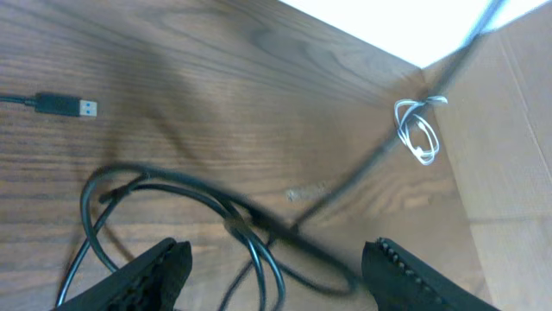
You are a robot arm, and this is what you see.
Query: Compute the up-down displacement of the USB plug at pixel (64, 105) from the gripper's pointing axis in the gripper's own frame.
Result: 1.0 cm up
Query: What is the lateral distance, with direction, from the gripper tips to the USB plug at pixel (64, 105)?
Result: 17.1 cm to the left
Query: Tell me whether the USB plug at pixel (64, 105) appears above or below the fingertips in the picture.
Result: above
